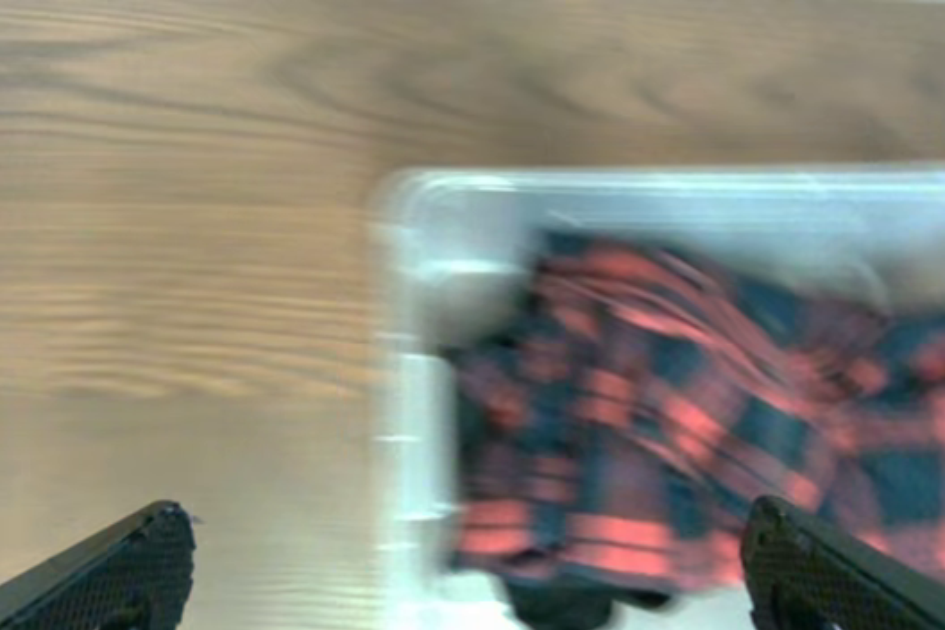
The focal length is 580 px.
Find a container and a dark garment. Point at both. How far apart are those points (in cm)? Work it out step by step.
Container: pixel (877, 233), depth ≈ 40.3 cm
Dark garment: pixel (684, 391), depth ≈ 32.2 cm
Offset across the image ≈ 19.6 cm
Depth offset = 40.3 - 32.2 = 8.1 cm
Distance = √(offset across the image² + depth offset²) = √(19.6² + 8.1²) = 21.2 cm
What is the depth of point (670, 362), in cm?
32.4
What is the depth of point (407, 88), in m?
0.466
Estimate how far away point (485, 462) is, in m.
0.357
